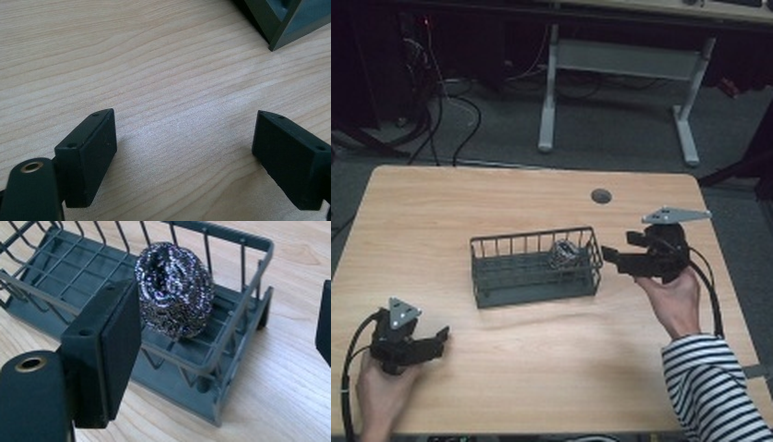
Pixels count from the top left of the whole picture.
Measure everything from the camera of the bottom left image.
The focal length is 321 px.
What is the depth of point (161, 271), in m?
0.191
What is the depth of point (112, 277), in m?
0.280
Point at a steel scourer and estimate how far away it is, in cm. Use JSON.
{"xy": [175, 291], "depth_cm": 18.3}
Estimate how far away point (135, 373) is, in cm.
24.7
